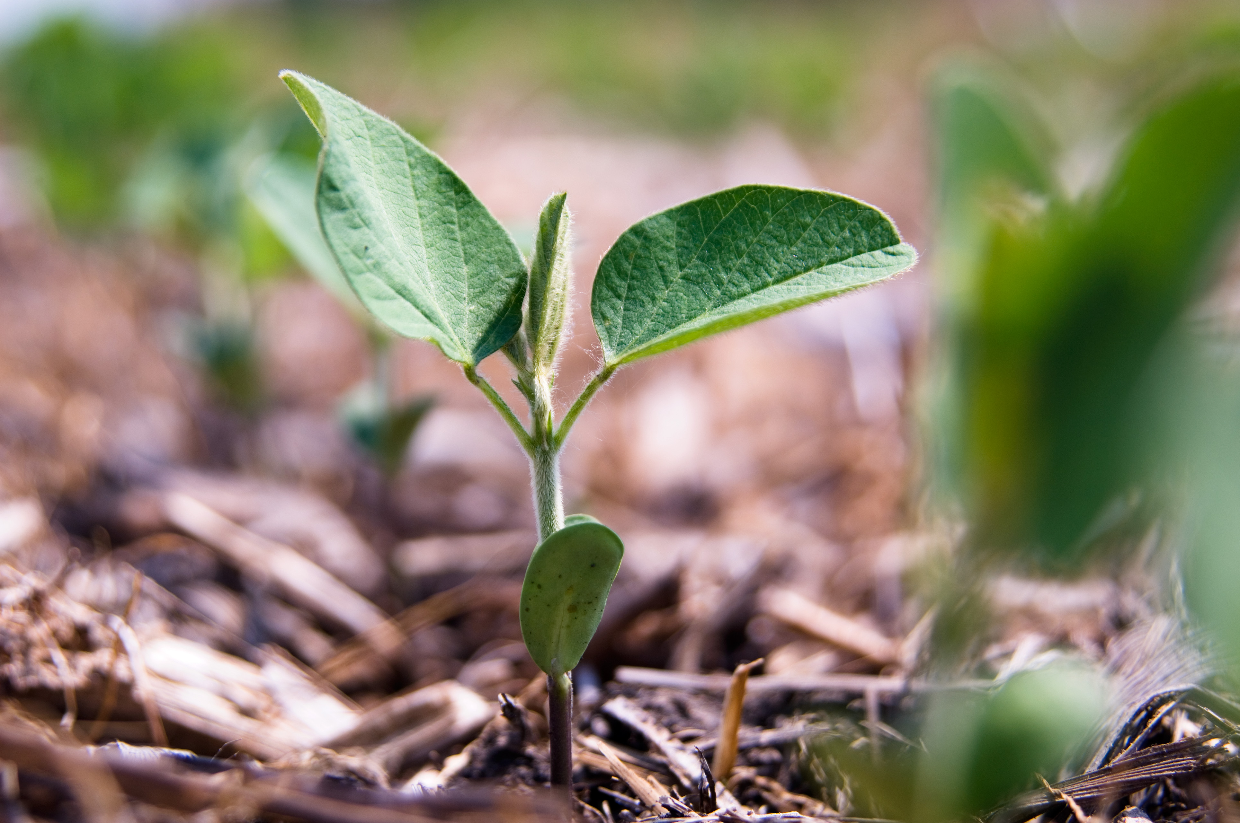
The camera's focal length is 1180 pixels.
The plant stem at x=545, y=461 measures 0.004 m across.
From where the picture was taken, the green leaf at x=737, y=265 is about 0.151 m away.
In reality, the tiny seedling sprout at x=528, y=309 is 0.074 m wide.
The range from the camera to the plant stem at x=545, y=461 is 0.149 m.
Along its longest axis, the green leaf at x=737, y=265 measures 0.040 m.
